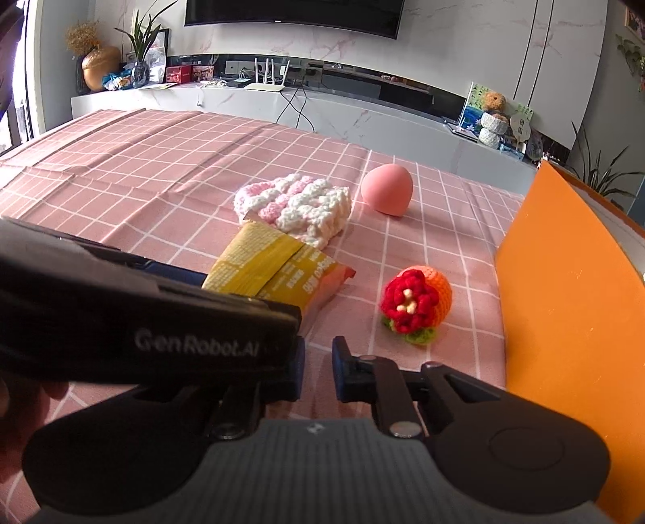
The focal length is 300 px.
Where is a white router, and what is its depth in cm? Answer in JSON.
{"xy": [258, 86], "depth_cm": 135.1}
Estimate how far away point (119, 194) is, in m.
0.268
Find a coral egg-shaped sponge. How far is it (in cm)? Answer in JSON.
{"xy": [386, 188], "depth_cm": 27.7}
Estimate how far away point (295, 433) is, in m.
0.058
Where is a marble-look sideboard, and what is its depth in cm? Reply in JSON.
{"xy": [386, 129], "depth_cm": 129.6}
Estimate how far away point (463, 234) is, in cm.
29.6
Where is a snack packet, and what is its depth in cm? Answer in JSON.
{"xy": [263, 263], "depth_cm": 16.2}
